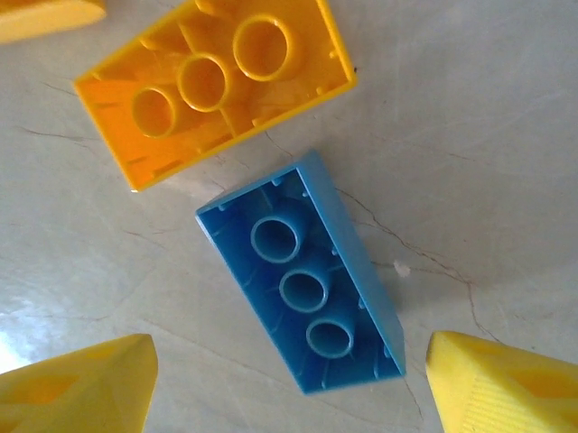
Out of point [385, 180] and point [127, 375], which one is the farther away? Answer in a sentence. Between point [385, 180] and point [127, 375], the greater distance from the camera belongs to point [385, 180].
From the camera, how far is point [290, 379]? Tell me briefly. By my estimate, point [290, 379] is 13.6 cm from the camera.
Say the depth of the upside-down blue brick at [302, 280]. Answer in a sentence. The distance from the camera to the upside-down blue brick at [302, 280] is 9.9 cm.
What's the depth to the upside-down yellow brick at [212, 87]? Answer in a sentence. The distance between the camera and the upside-down yellow brick at [212, 87] comes out to 8.6 cm.
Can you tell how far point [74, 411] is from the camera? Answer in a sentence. The estimated depth of point [74, 411] from the camera is 6.0 cm.
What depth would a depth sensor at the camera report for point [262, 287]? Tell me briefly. From the lens, point [262, 287] is about 10.0 cm away.
